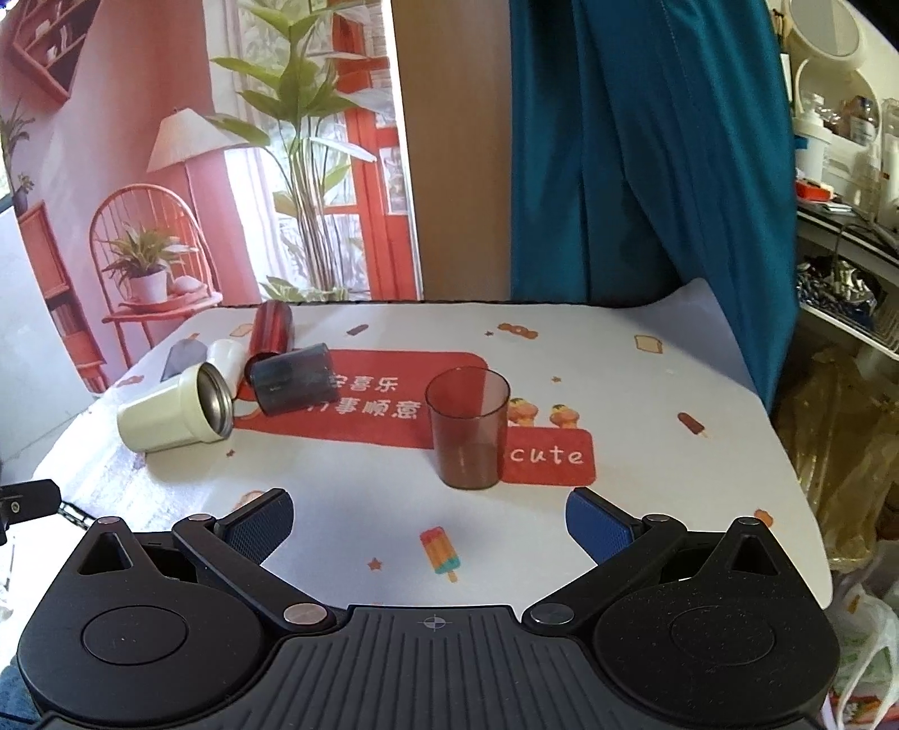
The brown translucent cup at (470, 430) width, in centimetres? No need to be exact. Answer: Probably around 6 centimetres.
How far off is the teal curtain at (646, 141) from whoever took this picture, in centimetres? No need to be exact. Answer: The camera is 38 centimetres from the teal curtain at (646, 141).
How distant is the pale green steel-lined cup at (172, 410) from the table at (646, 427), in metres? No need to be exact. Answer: Around 0.51 metres.
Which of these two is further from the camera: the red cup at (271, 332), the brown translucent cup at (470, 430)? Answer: That's the red cup.
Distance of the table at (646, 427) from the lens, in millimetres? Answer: 406 millimetres or so.
